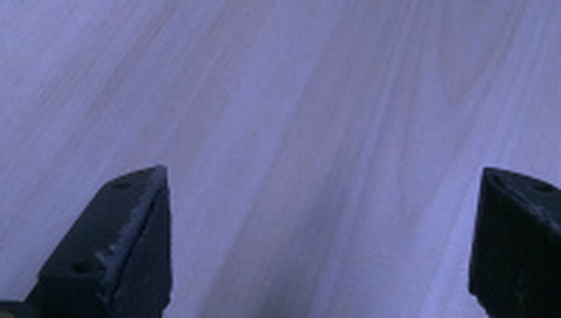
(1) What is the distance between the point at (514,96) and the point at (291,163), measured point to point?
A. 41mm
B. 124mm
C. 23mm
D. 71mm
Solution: D
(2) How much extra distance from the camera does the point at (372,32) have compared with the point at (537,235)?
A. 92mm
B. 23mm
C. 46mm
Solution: A
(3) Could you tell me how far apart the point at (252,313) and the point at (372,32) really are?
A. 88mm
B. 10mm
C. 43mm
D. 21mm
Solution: A
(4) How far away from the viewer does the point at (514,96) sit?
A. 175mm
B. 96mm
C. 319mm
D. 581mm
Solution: A
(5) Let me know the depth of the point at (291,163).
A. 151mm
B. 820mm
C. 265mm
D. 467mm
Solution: A
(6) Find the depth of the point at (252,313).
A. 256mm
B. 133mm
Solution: B
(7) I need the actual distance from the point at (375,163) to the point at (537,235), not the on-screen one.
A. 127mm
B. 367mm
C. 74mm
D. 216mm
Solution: C
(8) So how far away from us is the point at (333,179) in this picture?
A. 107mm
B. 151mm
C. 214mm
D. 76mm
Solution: B
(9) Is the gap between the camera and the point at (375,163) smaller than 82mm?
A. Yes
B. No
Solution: B
